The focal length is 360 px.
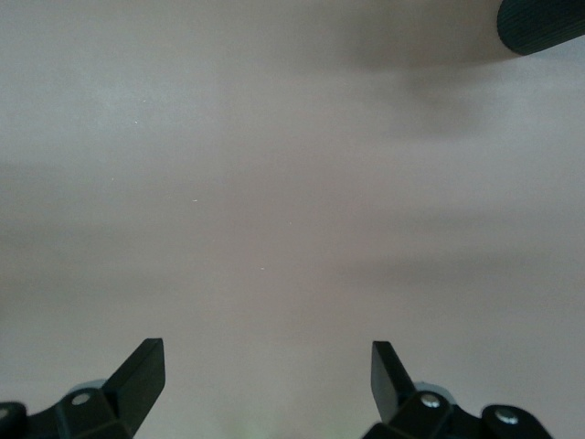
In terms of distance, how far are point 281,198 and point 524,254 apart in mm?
413

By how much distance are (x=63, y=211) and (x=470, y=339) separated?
715 millimetres

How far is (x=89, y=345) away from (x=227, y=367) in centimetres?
24.5

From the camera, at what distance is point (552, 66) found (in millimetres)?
515

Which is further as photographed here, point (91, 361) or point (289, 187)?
point (91, 361)

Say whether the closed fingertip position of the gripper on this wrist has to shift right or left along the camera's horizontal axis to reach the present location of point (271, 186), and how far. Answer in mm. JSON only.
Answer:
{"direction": "left", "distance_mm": 26}

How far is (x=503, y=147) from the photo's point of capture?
54.1 centimetres

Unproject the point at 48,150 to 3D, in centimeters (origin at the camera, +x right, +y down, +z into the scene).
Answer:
(-37.8, -10.8, 53.9)

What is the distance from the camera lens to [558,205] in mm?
562

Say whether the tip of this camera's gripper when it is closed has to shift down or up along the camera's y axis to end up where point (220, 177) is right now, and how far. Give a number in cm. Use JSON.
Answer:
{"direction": "up", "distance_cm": 12.7}

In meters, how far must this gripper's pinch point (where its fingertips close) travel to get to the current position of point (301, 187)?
0.406

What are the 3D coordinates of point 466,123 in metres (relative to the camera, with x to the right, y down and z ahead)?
(0.260, -0.147, 0.533)

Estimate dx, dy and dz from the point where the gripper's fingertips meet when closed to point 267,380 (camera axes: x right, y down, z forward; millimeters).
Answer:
(-39, 226, 469)

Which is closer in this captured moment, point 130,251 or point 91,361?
point 130,251

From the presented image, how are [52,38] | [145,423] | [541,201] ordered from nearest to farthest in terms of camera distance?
[52,38]
[541,201]
[145,423]

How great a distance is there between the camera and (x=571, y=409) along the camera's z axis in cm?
64.7

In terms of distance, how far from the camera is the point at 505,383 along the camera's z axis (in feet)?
2.084

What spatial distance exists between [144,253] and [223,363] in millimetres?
237

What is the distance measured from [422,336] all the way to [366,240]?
0.669ft

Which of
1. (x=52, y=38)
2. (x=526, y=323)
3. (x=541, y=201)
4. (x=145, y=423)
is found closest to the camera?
(x=52, y=38)

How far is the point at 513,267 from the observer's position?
586 mm

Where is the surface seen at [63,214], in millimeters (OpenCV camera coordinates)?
(-371, -10, 562)

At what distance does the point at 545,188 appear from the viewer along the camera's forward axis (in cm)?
55.6

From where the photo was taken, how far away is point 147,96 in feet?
1.713

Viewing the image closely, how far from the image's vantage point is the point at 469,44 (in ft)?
1.665

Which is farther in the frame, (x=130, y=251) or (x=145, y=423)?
(x=145, y=423)

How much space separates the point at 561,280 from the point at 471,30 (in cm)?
43.2
